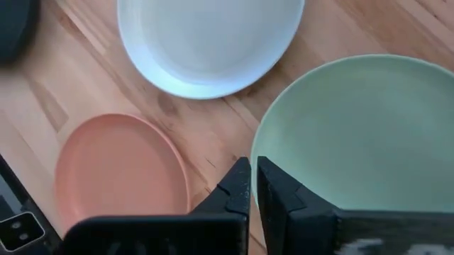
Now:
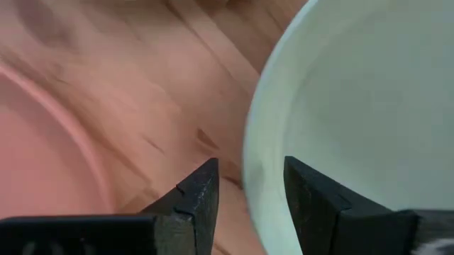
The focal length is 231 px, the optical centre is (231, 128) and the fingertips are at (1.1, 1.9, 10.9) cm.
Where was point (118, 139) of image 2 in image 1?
[193, 159]
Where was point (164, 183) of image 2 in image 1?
[213, 184]
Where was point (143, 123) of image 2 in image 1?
[206, 151]
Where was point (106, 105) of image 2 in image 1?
[190, 142]
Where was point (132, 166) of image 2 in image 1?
[199, 173]
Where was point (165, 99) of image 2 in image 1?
[217, 139]
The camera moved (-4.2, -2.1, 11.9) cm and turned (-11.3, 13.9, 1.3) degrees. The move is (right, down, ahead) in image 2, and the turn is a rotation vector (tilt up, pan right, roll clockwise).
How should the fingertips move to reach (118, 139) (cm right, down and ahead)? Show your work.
In image 1: (193, 159)
Lens distortion: small
Without the rotation = (193, 159) rotated by (11.3, -13.9, -1.3) degrees = (132, 115)
Shift in y = 115 - 139 = -24 px
Pixels from centre = 115 - 128 = -13 px
Depth = (focal length * move down - pixels from centre * move ahead) / shift = (231 * (-2.1) - (-13) * 11.9) / (-24) = (-485.1 - (-154.7)) / (-24) = -330.4 / (-24) = 13.8 cm
Right of the camera = (x - centre x) * depth / focal length = (118 - 231) * 13.8 / 231 = -6.8 cm
Down from the camera = (y - centre y) * depth / focal length = (139 - 128) * 13.8 / 231 = 0.7 cm
Offset = (right, down, depth) - fingertips = (-6.8, 0.7, 13.8) - (1.1, 1.9, 10.9) = (-7.9, -1.2, 2.9) cm
Between the fingers? no
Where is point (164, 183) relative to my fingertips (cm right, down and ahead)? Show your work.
In image 1: (213, 184)
Lens distortion: small
Without the rotation = (213, 184) rotated by (11.3, -13.9, -1.3) degrees = (156, 140)
Shift in y = 140 - 183 = -43 px
Pixels from centre = 140 - 128 = 12 px
Depth = (focal length * move down - pixels from centre * move ahead) / shift = (231 * (-2.1) - 12 * 11.9) / (-43) = (-485.1 - 142.8) / (-43) = -627.9 / (-43) = 14.6 cm
Right of the camera = (x - centre x) * depth / focal length = (164 - 231) * 14.6 / 231 = -4.2 cm
Down from the camera = (y - centre y) * depth / focal length = (183 - 128) * 14.6 / 231 = 3.5 cm
Offset = (right, down, depth) - fingertips = (-4.2, 3.5, 14.6) - (1.1, 1.9, 10.9) = (-5.3, 1.6, 3.7) cm
Between the fingers? no
